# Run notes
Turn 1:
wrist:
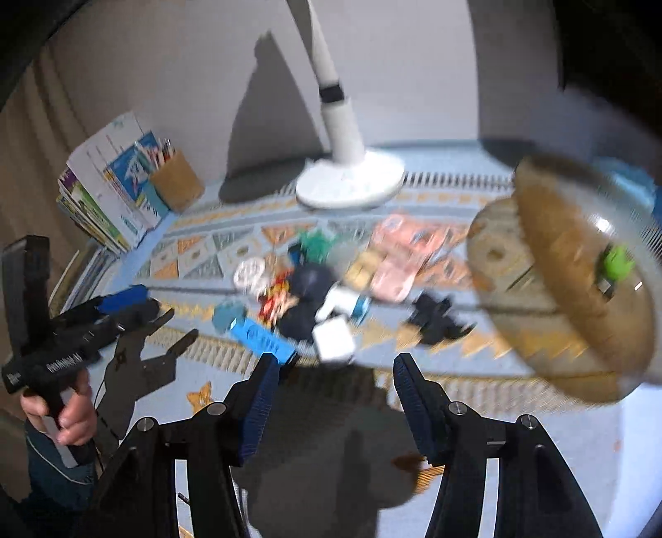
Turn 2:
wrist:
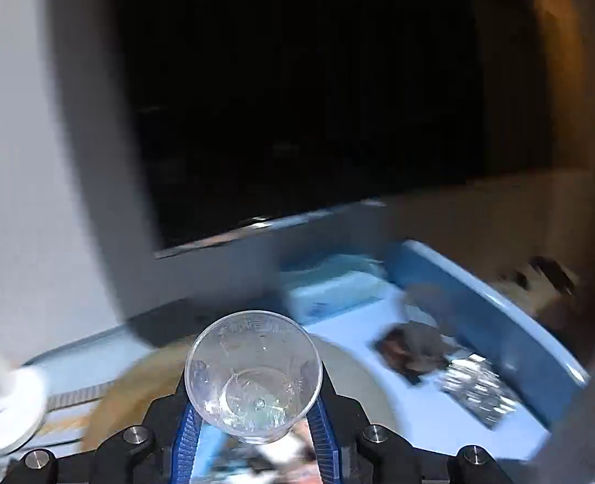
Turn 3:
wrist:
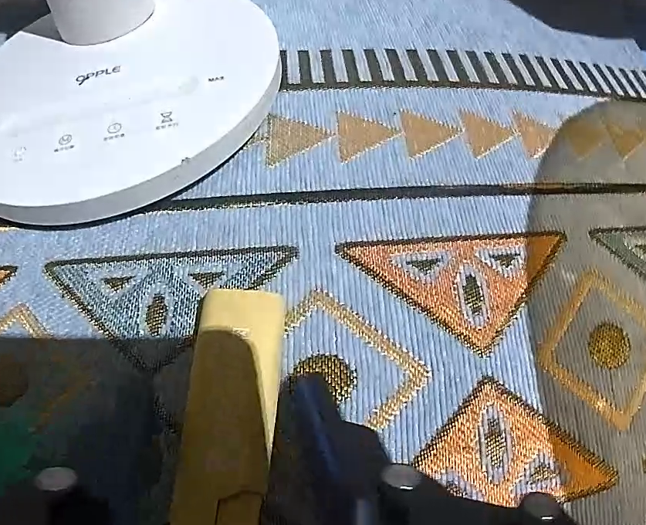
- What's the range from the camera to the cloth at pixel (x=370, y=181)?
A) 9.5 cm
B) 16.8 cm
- B)
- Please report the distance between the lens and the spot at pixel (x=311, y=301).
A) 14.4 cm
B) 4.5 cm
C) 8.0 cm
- A)
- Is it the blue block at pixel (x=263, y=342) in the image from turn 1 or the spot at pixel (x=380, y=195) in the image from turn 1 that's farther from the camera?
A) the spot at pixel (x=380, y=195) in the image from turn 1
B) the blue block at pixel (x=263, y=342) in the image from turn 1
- A)
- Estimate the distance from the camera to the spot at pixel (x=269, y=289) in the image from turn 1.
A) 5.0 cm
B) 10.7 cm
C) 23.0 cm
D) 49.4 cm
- C)
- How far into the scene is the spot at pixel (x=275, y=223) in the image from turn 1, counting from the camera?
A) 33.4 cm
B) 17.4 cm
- A)
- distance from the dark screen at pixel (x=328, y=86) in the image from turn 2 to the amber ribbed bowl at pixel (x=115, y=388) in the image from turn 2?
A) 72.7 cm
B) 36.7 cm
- B)
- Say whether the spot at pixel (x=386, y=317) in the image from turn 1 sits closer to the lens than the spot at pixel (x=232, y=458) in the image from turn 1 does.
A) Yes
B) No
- B)
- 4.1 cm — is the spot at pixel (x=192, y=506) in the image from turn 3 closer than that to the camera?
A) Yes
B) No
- B)
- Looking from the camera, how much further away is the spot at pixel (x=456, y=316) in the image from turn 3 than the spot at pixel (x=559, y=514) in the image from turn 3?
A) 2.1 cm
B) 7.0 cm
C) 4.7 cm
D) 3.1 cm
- B)
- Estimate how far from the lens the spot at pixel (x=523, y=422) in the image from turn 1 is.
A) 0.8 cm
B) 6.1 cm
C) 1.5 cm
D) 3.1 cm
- B)
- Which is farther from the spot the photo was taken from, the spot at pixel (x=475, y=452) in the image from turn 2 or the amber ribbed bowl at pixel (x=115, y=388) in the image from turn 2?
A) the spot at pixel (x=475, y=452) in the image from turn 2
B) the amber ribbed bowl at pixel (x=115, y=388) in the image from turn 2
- B)
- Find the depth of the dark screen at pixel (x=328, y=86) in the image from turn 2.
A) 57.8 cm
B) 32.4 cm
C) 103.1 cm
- B)
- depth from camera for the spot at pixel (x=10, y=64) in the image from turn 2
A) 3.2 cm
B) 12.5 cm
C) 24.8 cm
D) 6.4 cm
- C)
